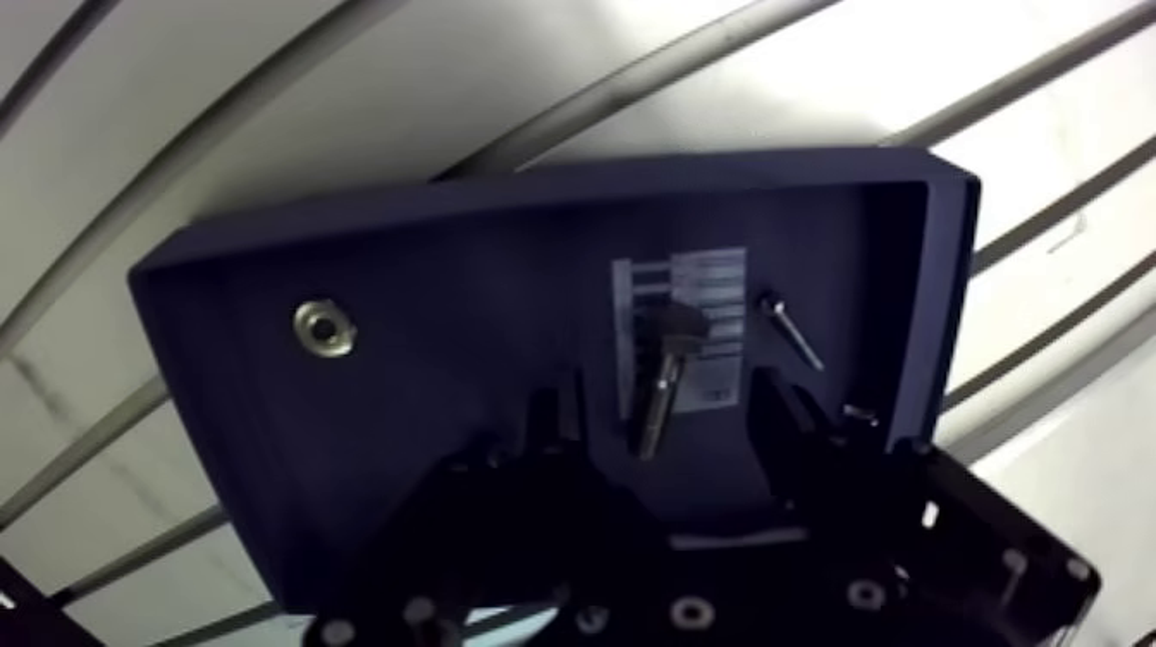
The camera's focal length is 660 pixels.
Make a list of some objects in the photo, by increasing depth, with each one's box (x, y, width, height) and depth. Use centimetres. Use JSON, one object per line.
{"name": "small metal part", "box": [638, 301, 72, 160], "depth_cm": 16.5}
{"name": "small metal part", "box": [757, 291, 69, 81], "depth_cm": 17.2}
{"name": "small metal part", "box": [292, 299, 64, 59], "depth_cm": 17.3}
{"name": "dark blue tray", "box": [131, 148, 848, 465], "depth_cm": 17.7}

